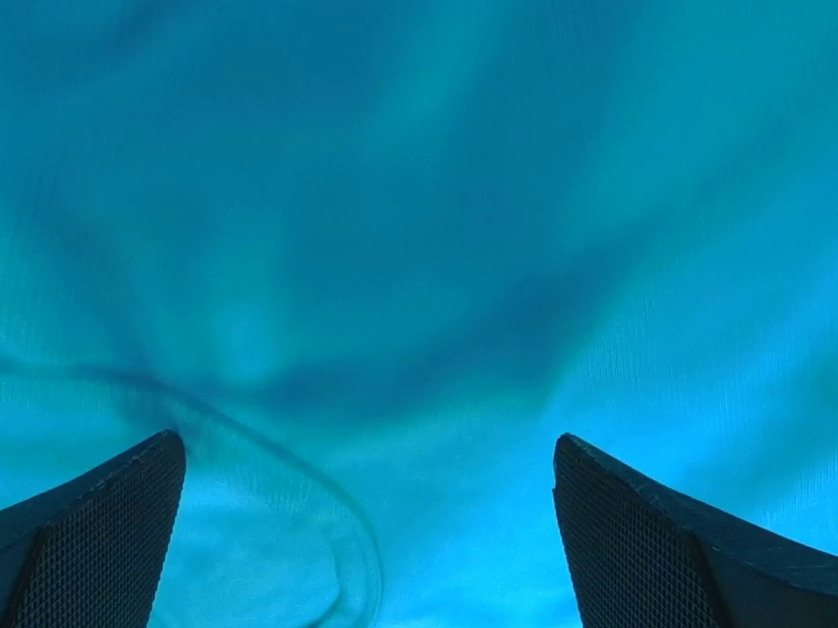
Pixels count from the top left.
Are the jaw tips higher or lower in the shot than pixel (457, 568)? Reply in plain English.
The jaw tips are higher in the shot.
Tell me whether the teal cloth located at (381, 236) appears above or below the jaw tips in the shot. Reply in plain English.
The teal cloth located at (381, 236) appears above the jaw tips in the shot.
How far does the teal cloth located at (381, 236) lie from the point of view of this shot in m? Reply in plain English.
Depth: 0.128 m.
